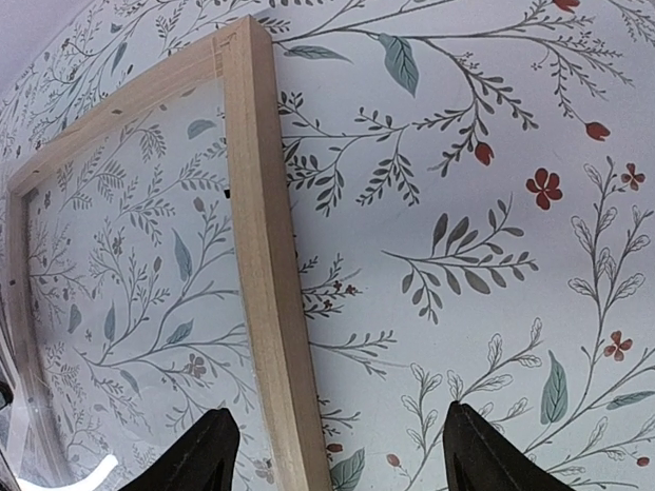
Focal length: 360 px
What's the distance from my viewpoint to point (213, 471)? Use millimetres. 78 mm
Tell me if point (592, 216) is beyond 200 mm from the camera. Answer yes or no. No
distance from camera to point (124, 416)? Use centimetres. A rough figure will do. 23 cm
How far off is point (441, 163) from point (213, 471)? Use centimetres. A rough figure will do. 14 cm
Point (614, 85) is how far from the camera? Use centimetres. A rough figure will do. 12 cm
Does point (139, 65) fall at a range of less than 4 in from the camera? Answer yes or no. No
